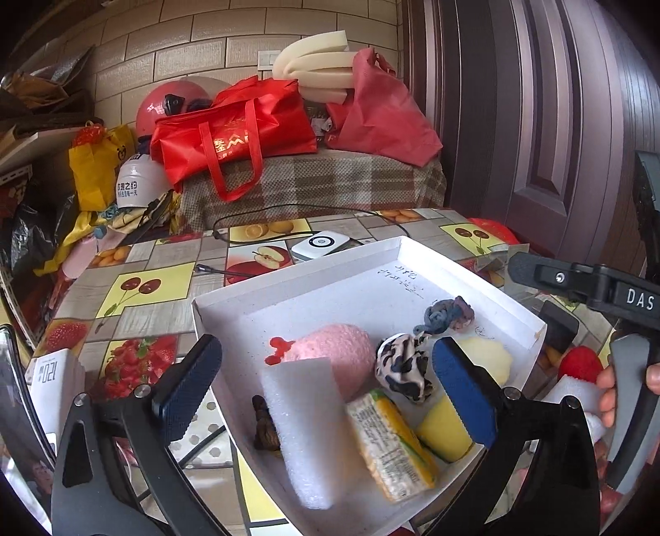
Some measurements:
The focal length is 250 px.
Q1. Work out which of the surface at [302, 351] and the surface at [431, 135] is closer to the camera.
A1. the surface at [302, 351]

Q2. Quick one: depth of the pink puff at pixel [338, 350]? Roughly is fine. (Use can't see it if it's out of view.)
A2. 18 cm

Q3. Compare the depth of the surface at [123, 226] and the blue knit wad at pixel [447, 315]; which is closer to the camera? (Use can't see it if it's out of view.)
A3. the blue knit wad at pixel [447, 315]

